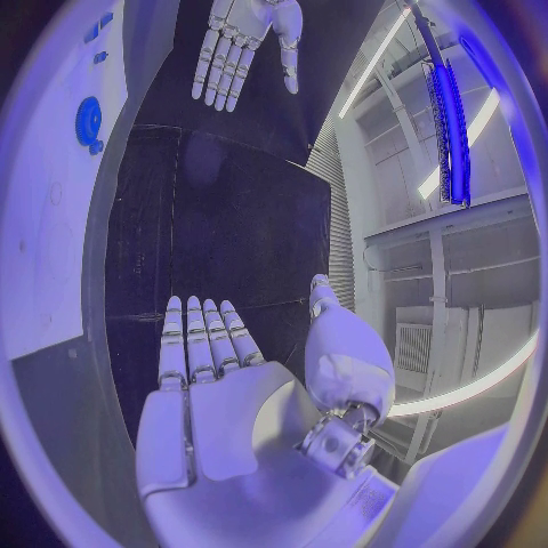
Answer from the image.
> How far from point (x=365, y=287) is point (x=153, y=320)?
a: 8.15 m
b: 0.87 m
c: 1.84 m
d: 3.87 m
c
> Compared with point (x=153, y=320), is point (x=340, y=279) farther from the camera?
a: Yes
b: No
a
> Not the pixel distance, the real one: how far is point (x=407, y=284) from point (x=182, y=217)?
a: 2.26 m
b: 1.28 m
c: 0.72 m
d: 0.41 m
a
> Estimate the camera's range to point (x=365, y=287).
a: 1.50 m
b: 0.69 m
a
